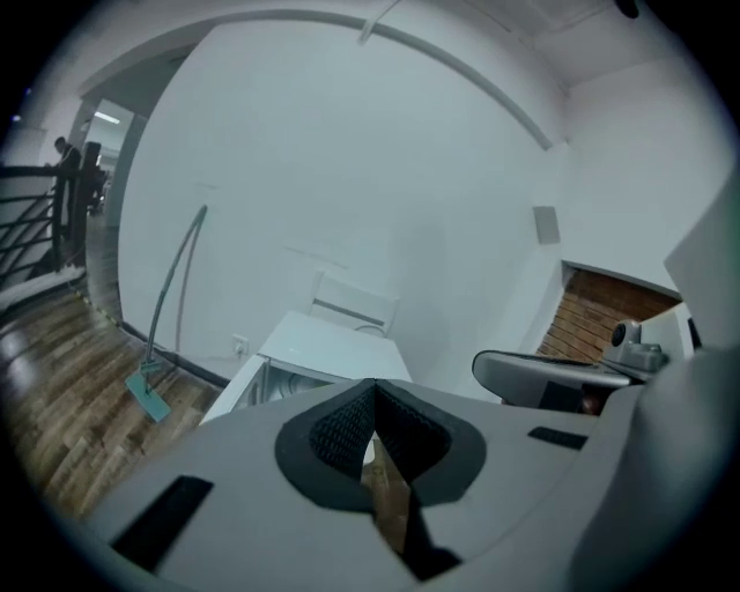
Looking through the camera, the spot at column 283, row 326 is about 50.2 centimeters away.
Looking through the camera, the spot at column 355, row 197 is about 59.6 centimeters away.
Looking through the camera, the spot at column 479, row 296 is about 80.5 centimeters away.
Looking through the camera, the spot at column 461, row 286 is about 77.1 centimeters away.
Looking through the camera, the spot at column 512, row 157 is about 61.6 centimeters away.
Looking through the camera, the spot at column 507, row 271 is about 79.5 centimeters away.
